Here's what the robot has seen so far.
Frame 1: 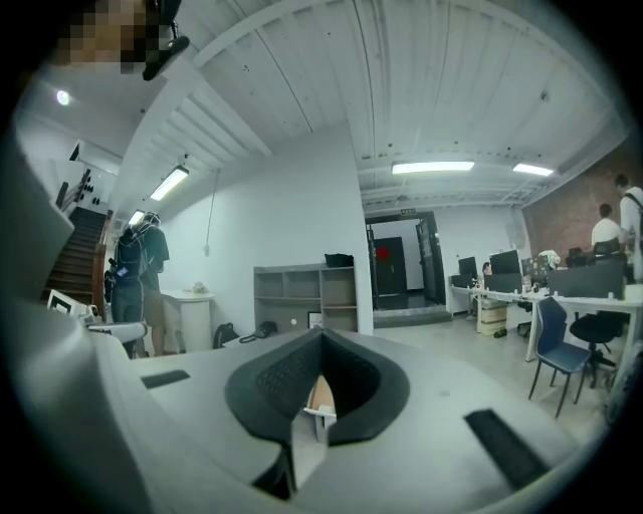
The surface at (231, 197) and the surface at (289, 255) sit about 4 feet from each other.
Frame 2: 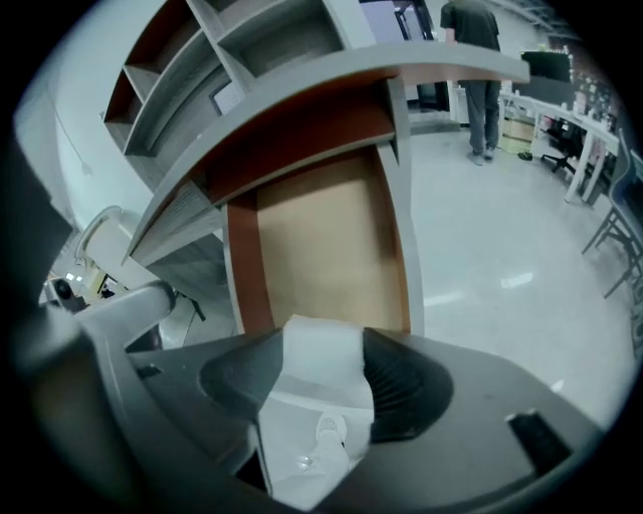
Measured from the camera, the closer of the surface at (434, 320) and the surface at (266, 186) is the surface at (266, 186).
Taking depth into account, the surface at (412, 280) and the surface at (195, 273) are 3 feet apart.
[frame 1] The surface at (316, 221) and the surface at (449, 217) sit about 12 feet from each other.
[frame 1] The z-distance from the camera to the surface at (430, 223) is 11 feet.
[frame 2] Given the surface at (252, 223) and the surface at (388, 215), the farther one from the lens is the surface at (252, 223).
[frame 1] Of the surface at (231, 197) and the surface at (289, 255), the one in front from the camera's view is the surface at (289, 255).
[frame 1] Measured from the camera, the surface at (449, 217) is 10 feet away.
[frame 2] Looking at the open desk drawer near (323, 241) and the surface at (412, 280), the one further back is the open desk drawer near (323, 241).
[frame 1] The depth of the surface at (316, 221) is 4 feet.
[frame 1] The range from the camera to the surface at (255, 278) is 4 feet.
